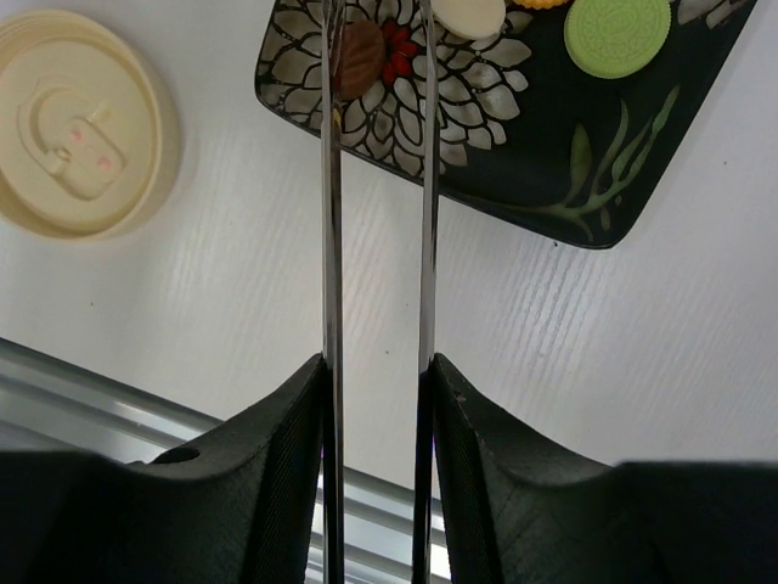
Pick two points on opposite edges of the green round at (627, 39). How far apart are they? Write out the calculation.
Actual span ~ 4.3 cm
Edge pixels: (564, 39), (665, 39)
Span in the image = 665 - 564 = 101 px
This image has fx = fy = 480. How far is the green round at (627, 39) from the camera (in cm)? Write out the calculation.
Distance from the camera = focal length * actual span / span in the image = 480 * 4.3 / 101 = 20.4 cm
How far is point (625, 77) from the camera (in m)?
0.220
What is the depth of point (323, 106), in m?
0.227
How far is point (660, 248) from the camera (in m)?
0.244
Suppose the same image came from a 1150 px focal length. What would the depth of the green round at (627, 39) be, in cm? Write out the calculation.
Distance from the camera = focal length * actual span / span in the image = 1150 * 4.3 / 101 = 49.0 cm
